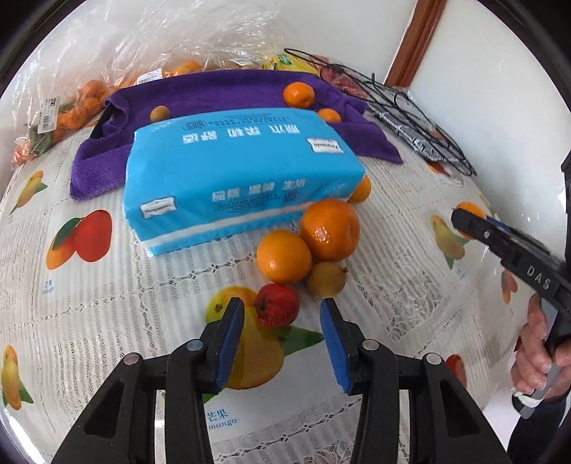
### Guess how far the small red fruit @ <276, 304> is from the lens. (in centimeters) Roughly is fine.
12 cm.

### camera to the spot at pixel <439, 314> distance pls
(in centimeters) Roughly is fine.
Roughly 15 cm from the viewpoint.

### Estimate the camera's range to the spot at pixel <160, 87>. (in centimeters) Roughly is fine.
Around 23 cm.

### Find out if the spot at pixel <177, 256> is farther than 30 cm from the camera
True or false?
false

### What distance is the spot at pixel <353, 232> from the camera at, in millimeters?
Looks like 137 mm.

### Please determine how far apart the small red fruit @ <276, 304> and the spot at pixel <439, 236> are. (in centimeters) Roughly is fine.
Approximately 21 cm.

